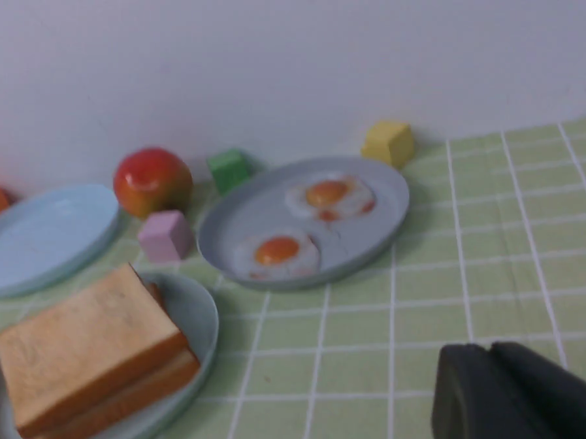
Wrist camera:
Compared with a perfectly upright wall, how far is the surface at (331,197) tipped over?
roughly 84 deg
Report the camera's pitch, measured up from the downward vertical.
roughly 58 deg
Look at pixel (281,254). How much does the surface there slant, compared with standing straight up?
roughly 82 deg
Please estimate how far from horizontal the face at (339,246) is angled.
roughly 1 deg
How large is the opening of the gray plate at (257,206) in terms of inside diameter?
roughly 0.18m
